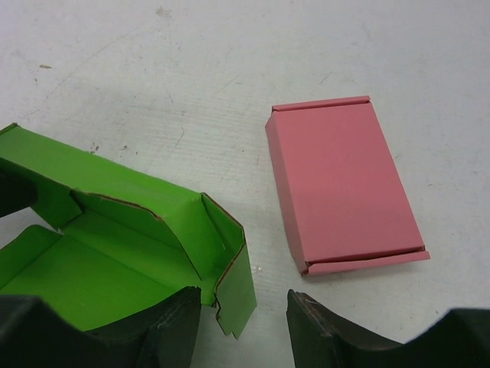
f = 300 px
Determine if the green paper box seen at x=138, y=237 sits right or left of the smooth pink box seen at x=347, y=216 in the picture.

left

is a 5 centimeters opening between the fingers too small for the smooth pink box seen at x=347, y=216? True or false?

True

